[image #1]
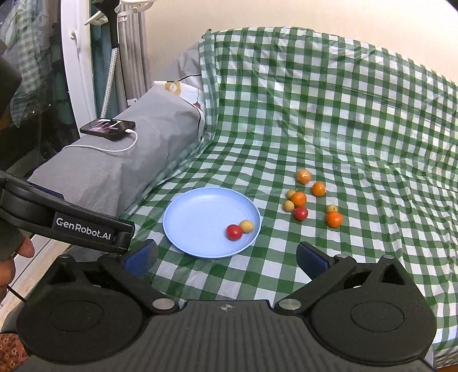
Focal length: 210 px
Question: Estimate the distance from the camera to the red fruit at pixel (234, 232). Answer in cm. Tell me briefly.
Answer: It's 39.9 cm away.

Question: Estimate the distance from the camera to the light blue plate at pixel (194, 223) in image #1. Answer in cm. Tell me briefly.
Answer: Its depth is about 43.7 cm.

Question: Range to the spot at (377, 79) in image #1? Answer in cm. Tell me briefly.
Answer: I'd say 52.7 cm.

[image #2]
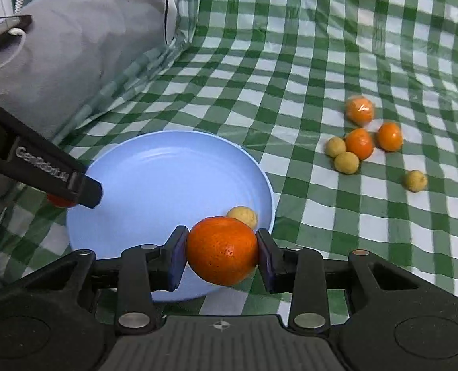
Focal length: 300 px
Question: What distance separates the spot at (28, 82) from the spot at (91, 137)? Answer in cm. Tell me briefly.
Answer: ~11.4 cm

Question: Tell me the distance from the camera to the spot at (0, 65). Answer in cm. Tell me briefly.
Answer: 22.7 cm or so.

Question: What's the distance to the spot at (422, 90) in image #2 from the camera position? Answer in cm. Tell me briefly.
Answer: About 41.9 cm.

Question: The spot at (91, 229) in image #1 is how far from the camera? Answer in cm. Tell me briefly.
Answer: 10.1 cm from the camera.

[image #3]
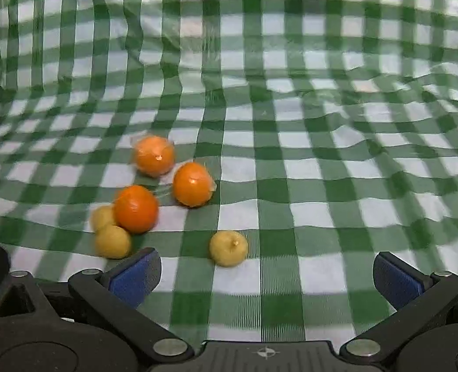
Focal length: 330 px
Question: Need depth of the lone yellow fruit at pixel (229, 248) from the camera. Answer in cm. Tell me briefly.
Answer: Depth: 21.9 cm.

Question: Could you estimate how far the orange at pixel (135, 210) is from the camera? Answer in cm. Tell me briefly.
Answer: Estimated at 24.8 cm.

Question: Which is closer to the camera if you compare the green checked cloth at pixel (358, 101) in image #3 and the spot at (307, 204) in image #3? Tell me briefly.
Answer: The spot at (307, 204) in image #3 is nearer the lens.

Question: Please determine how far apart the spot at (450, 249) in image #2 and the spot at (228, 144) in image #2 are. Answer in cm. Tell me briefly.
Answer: approx 27.6 cm

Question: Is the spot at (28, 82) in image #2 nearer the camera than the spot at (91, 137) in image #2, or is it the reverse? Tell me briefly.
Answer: The spot at (28, 82) in image #2 is nearer.

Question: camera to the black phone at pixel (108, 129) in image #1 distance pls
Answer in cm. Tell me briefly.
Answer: Around 42.4 cm.

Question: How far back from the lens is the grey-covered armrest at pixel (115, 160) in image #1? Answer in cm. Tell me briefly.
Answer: Depth: 39.6 cm.

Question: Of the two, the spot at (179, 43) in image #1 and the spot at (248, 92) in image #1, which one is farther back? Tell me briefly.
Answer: The spot at (179, 43) in image #1 sits farther back.

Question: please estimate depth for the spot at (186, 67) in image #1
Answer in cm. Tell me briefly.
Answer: Its depth is about 70.1 cm.

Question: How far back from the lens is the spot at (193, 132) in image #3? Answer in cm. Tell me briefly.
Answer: Maybe 36.0 cm.

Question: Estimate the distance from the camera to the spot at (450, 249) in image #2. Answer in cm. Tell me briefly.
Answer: About 25.1 cm from the camera.

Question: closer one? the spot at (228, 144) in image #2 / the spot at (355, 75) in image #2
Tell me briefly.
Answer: That's the spot at (228, 144) in image #2.

